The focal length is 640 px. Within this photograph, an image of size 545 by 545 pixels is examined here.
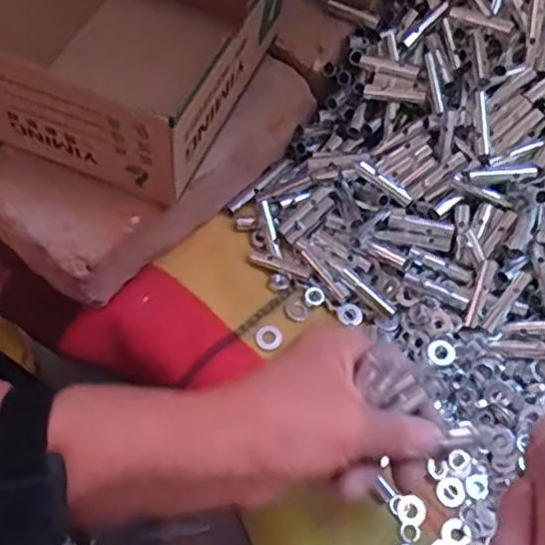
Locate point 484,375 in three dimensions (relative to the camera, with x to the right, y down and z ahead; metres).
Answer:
(0.132, 0.065, 0.389)

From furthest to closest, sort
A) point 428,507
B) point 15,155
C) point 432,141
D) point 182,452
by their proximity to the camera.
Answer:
point 432,141 > point 15,155 > point 428,507 > point 182,452

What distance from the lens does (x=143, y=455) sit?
10.11 inches

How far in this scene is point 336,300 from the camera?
43.1 cm

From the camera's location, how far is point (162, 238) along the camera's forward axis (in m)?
0.421

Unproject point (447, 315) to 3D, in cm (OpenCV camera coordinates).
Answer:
(11.3, 2.9, 40.8)

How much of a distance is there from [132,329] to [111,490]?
16.2 cm

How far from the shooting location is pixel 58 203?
1.306 ft

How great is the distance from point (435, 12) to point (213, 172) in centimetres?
20.4

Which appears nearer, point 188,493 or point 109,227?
point 188,493

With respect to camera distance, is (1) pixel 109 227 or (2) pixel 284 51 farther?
(2) pixel 284 51

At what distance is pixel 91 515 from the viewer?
271mm

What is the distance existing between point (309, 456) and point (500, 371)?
0.572 feet

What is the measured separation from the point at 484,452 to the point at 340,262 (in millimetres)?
154

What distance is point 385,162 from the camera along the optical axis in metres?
0.459

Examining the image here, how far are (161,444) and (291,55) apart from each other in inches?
12.84

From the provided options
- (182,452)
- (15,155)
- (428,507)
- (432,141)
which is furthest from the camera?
(432,141)

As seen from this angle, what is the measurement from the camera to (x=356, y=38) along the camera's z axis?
0.488 m

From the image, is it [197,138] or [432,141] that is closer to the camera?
[197,138]

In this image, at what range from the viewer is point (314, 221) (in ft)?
1.493

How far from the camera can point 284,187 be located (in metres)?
0.461

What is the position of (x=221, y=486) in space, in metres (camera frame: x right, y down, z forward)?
(-0.022, 0.093, 0.270)
